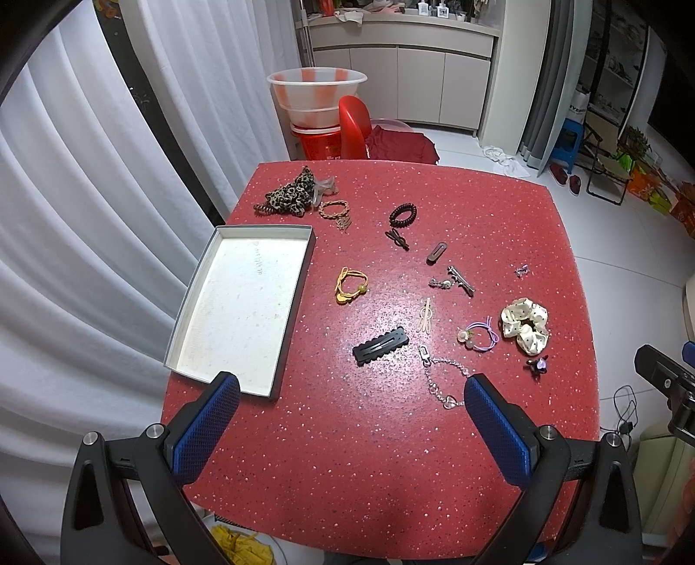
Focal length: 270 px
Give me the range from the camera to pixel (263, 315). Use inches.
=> 16.3
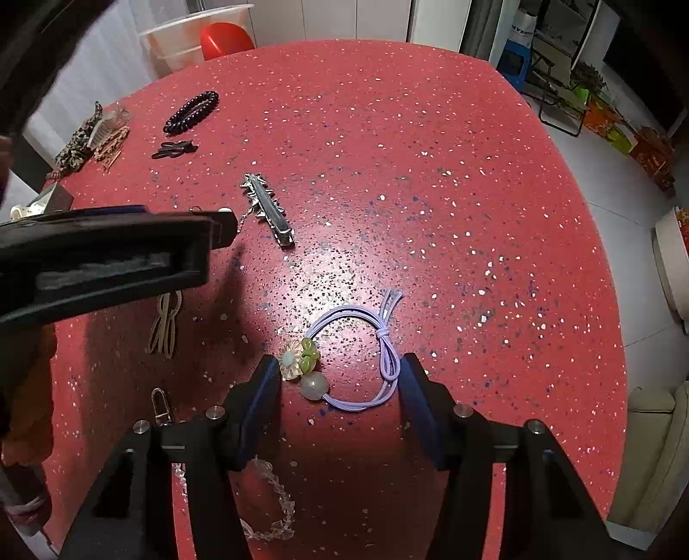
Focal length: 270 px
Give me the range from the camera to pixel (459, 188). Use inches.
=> 6.2
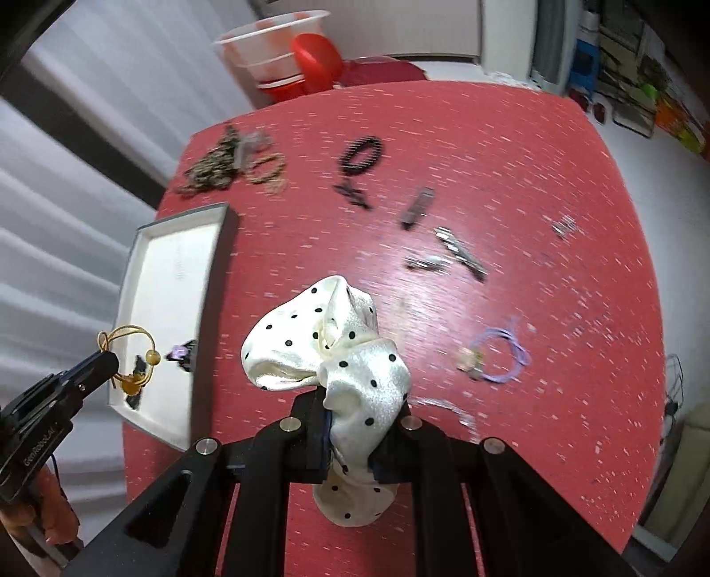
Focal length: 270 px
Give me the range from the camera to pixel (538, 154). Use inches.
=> 9.5
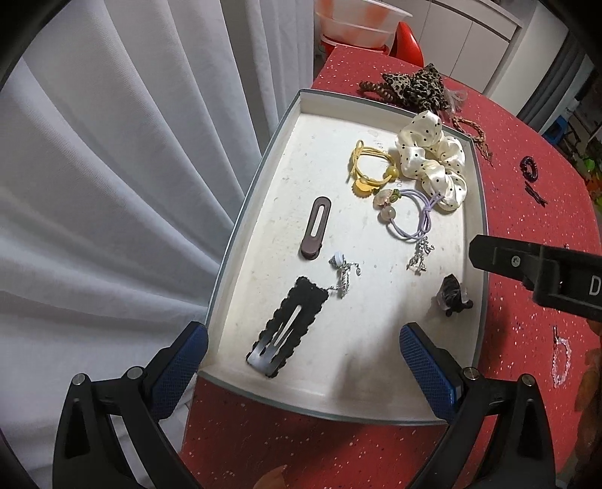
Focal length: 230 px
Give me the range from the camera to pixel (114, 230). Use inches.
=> 8.5
